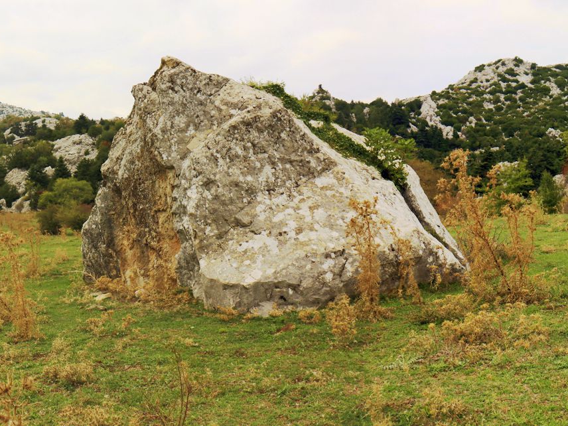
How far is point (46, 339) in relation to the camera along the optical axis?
38.1ft

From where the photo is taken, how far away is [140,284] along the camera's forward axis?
15362mm

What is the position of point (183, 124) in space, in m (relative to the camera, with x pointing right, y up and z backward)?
(-2.19, 1.98, -15.61)

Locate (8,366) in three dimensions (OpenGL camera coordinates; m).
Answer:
(-3.72, -2.11, -9.88)

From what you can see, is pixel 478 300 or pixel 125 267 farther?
pixel 125 267

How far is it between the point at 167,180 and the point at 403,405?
937 centimetres

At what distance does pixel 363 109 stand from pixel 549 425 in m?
74.1

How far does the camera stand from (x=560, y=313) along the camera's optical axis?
32.5 ft

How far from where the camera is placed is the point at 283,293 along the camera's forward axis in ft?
39.8

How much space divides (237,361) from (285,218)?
164 inches

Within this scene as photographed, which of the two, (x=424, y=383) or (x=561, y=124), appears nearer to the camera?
(x=424, y=383)

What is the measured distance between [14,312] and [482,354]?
8016 millimetres

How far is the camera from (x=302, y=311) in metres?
11.6

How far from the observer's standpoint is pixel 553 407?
6324 mm

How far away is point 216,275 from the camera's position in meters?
12.6

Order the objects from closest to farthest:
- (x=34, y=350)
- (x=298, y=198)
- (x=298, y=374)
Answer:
1. (x=298, y=374)
2. (x=34, y=350)
3. (x=298, y=198)

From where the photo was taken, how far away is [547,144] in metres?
54.3

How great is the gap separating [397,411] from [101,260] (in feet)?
37.8

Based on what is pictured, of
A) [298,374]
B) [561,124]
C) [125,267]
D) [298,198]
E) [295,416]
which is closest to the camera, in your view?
[295,416]

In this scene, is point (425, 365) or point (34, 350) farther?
point (34, 350)

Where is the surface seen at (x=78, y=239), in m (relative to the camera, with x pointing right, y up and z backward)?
(-8.67, -1.15, -30.50)

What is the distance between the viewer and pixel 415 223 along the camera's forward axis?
13847 mm

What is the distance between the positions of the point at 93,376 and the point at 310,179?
6.43m
